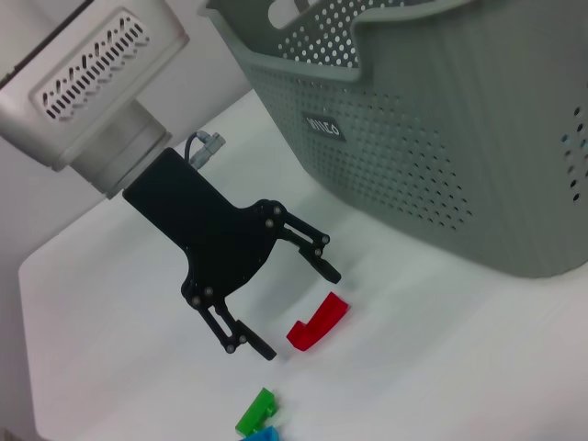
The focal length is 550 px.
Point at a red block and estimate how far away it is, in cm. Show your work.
Pixel: (319, 322)
Endpoints: (292, 344), (343, 300)
Size in the image = sqrt((343 - 292)^2 + (344 - 300)^2) = 67 px
Actual size ≈ 4.9 cm
Distance from the camera = focal length * actual size / size in the image = 550 * 4.9 / 67 = 40.2 cm
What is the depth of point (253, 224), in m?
0.372
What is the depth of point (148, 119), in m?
0.338
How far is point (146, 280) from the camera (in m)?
0.596
